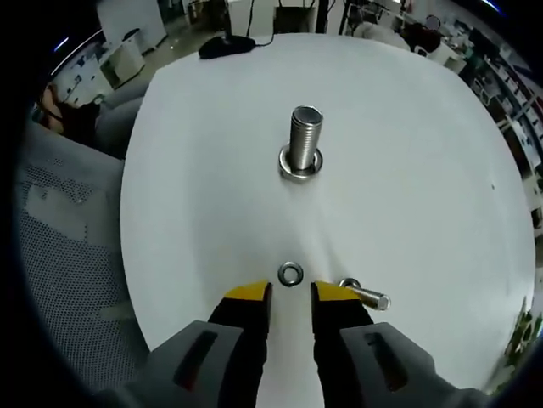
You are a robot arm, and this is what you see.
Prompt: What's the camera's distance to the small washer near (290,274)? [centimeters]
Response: 12.8 centimeters

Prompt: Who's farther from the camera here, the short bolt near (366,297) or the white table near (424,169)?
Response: the white table

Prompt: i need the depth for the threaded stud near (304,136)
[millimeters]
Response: 104 millimeters

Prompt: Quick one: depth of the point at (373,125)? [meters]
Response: 0.179 meters

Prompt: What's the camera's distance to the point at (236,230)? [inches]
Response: 5.4 inches

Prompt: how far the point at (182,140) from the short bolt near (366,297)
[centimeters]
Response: 21.6 centimeters

